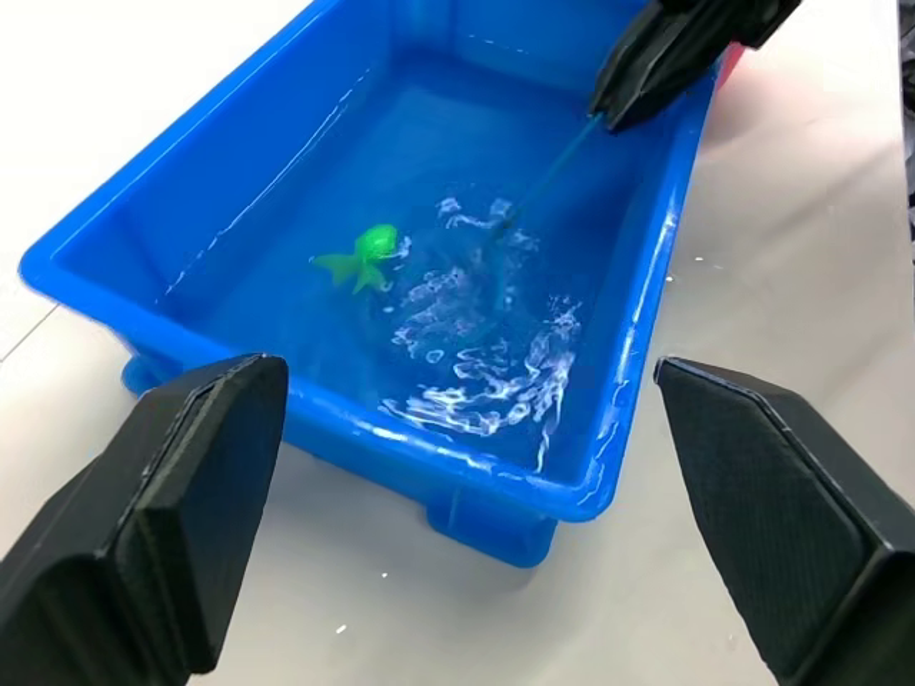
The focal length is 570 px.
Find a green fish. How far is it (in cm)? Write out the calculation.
Pixel: (376, 246)
Opposite edges: (333, 281), (395, 248)
Size in pixels = √((395 − 333)² + (281 − 248)²) = 70 px
Real size ≈ 3.1 cm
Distance = focal length × real size ÷ size in pixels = 570 × 3.1 ÷ 70 = 25.2 cm
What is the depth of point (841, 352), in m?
0.27
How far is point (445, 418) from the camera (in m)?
0.21
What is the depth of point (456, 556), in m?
0.20
